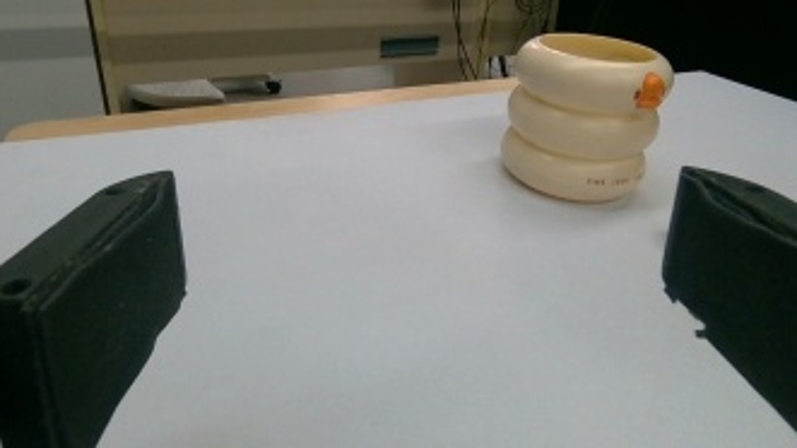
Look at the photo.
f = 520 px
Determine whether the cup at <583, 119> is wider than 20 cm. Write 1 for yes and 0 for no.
0
